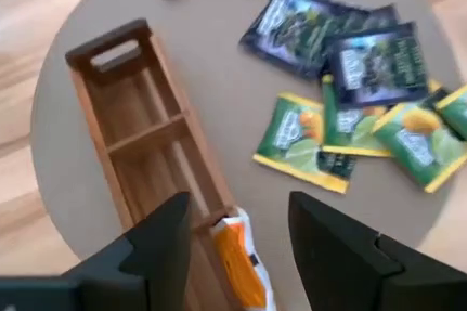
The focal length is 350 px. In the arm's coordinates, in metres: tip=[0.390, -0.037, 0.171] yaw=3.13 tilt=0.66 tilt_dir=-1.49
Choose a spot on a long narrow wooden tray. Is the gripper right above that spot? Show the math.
Long narrow wooden tray: pixel (155, 127)
Spot straight below the gripper: (241, 233)
Offset right in the image ~ -0.061 m
Offset up in the image ~ 0.078 m
Image right, in the arm's axes = (cos(yaw), sin(yaw)) = (cos(3.13), sin(3.13)) = (-1.000, 0.012)
Image up, in the arm's axes = (-sin(yaw), cos(yaw)) = (-0.012, -1.000)
Move = offset right * image right + offset up * image up = -0.061 * (-1.000, 0.012) + 0.078 * (-0.012, -1.000) = (0.060, -0.079) m
New position = tip + move = (0.390, -0.037) + (0.060, -0.079) = (0.450, -0.116) m
Distance to move = sqrt(0.060**2 + (-0.079)**2) = 0.099 m
Lined up (within 0.02 m)? 0.099 >= 0.02, so no
